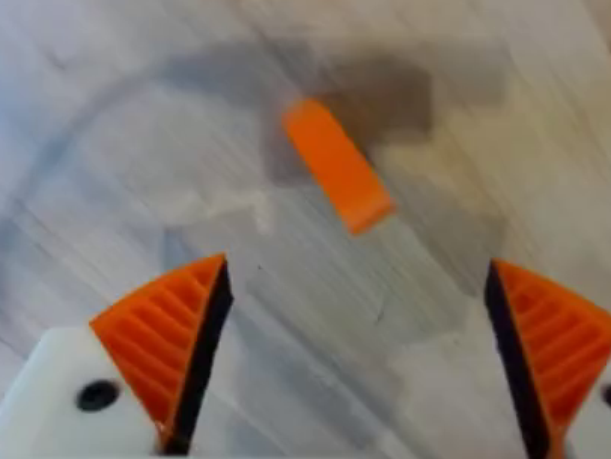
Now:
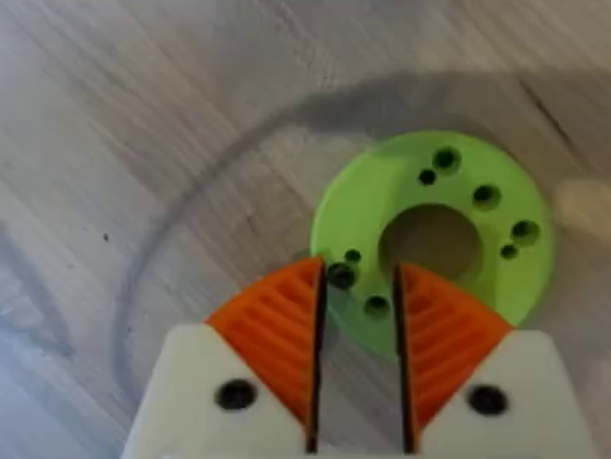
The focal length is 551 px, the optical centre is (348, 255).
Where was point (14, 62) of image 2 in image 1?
out of view
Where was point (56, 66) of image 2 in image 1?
out of view
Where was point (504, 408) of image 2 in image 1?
on the gripper
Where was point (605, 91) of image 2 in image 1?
out of view
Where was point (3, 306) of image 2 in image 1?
out of view
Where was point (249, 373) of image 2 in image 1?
moved
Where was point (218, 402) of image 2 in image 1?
on the gripper
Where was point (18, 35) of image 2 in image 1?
out of view
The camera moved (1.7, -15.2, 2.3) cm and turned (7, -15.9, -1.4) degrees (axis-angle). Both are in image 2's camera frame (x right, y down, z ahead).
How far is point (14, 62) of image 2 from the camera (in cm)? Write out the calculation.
Same point in image 1: out of view, so can't triangulate
Estimated depth ≈ 21.7 cm
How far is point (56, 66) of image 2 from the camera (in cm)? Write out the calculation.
Same point in image 1: out of view, so can't triangulate
Estimated depth ≈ 21.6 cm
